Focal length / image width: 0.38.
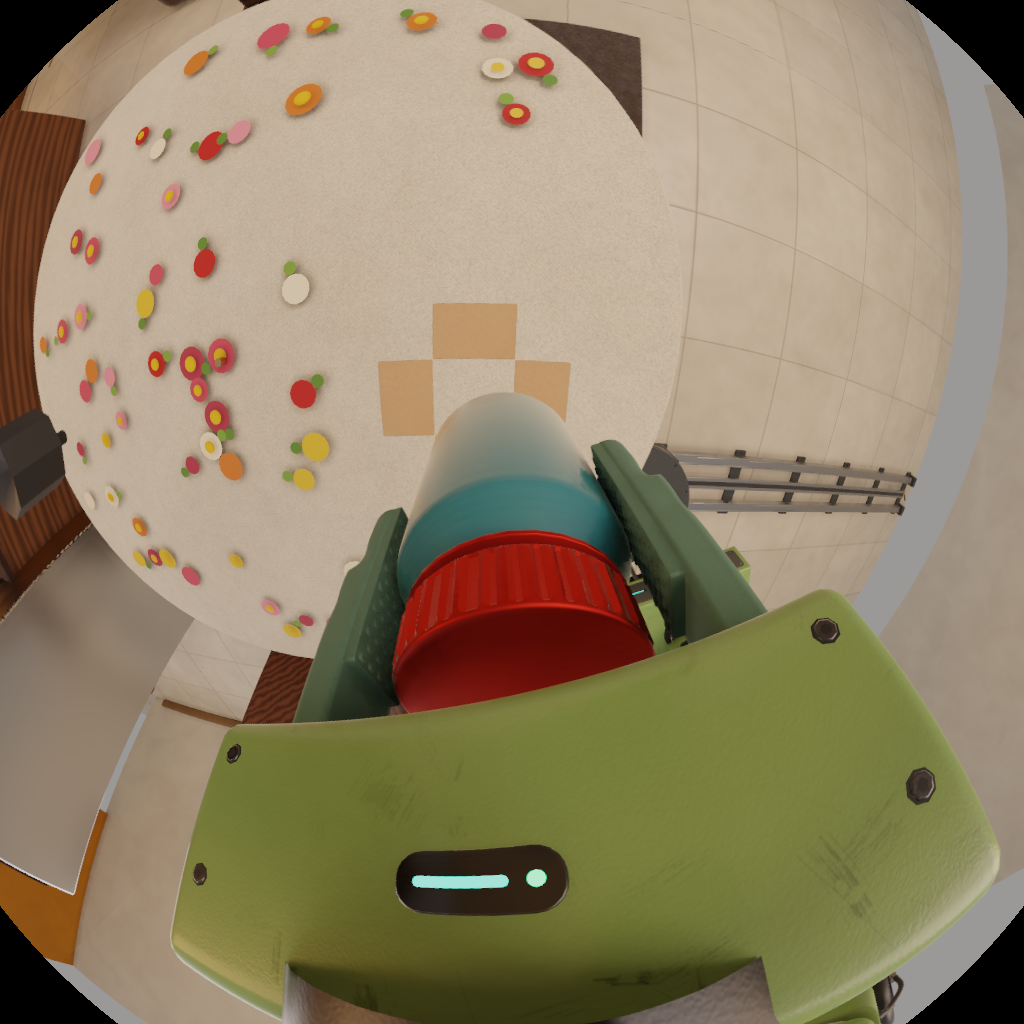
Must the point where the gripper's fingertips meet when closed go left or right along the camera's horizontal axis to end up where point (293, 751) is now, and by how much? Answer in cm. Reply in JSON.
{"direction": "left", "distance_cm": 3.1}

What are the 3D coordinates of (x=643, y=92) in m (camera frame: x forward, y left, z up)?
(0.740, -0.467, 1.491)

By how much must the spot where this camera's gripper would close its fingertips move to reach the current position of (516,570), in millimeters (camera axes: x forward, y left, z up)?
(-73, -5, -18)

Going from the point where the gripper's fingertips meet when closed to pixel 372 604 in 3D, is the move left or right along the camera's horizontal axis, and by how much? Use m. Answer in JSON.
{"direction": "left", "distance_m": 0.033}

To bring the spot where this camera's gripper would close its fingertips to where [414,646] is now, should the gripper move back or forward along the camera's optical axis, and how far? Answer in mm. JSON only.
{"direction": "back", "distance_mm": 77}

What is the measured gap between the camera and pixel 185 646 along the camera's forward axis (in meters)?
2.028

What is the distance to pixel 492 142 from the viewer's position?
0.393 m

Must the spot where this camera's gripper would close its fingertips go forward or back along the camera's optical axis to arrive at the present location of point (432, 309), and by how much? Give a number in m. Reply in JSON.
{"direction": "forward", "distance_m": 0.385}

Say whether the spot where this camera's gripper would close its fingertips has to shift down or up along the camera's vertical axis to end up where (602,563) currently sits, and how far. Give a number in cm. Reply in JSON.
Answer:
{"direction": "down", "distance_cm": 1.8}

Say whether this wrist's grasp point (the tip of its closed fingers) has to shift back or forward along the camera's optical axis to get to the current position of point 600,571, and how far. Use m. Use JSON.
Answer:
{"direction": "back", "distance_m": 0.066}

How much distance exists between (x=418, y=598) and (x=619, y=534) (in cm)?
5.5

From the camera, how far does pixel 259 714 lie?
0.949 meters

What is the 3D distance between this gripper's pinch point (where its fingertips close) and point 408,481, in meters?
0.566

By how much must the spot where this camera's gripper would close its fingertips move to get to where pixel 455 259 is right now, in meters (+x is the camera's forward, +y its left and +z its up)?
(0.347, 0.081, 0.370)

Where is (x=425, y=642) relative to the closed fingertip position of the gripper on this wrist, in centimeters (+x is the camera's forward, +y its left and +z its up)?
(-7.8, 1.2, -3.1)

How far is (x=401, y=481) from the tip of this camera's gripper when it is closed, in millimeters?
569

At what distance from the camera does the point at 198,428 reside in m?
0.583

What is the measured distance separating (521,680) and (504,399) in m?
0.116

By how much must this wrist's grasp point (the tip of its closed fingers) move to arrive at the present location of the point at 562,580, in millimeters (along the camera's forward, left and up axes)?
(-74, -13, -20)

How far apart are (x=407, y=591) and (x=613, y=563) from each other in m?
0.055
